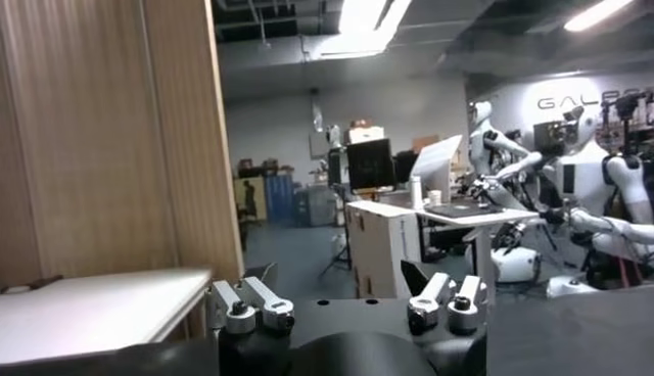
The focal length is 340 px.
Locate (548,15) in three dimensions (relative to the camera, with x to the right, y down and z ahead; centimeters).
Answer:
(384.9, -302.5, 580.2)

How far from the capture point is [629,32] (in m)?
5.86

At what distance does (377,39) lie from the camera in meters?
5.91

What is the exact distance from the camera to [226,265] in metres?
1.14

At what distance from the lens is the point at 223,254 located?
1146mm

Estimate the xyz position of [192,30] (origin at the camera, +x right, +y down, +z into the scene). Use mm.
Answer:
(-447, -526, 1103)

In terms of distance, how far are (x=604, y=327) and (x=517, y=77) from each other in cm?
705.5

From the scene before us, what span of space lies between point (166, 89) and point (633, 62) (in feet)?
25.28

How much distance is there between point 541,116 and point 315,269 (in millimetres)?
5402

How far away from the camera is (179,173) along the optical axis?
4.334ft

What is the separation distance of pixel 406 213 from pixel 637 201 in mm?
1208

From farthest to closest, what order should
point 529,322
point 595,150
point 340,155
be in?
point 340,155
point 595,150
point 529,322

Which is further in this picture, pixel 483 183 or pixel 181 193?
pixel 483 183

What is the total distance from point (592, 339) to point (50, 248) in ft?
5.50

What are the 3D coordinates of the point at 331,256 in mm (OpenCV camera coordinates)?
(48, 829, 4135)

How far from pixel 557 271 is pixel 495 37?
5173 mm

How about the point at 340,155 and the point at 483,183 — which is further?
the point at 340,155

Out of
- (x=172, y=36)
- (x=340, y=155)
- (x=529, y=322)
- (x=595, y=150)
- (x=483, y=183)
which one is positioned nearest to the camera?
(x=529, y=322)

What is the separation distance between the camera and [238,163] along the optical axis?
269.48 inches

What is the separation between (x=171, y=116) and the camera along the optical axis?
4.299ft

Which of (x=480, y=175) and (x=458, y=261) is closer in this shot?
(x=480, y=175)

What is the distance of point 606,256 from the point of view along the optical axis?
1911mm

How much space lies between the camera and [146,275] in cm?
114.5
